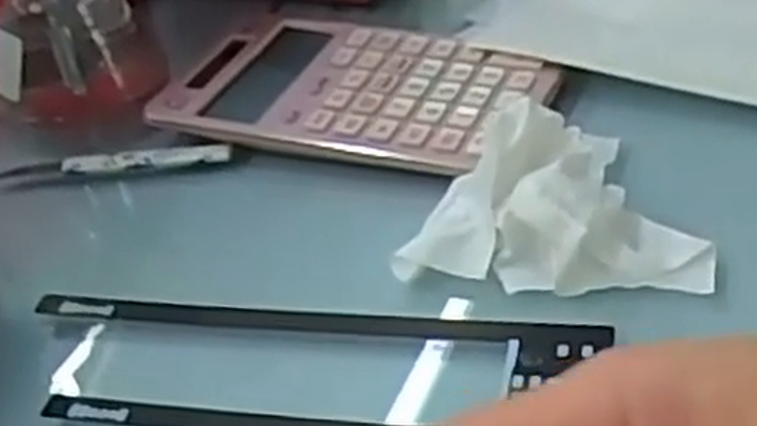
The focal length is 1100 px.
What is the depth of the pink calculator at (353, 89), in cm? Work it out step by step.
Edge pixels: (206, 57), (551, 105)
Actual size ~ 16.6 cm
Size in the image = sqrt((551 - 206)**2 + (105 - 57)**2) = 348 px
Depth = focal length * actual size / size in the image = 1100 * 16.6 / 348 = 52.5 cm
